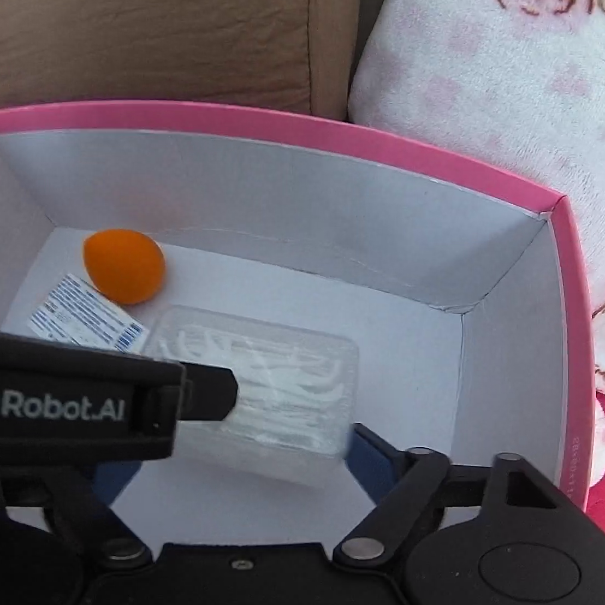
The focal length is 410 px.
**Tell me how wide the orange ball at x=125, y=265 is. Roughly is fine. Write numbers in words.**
forty-three millimetres

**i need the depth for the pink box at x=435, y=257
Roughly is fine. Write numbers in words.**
one hundred seventy-three millimetres

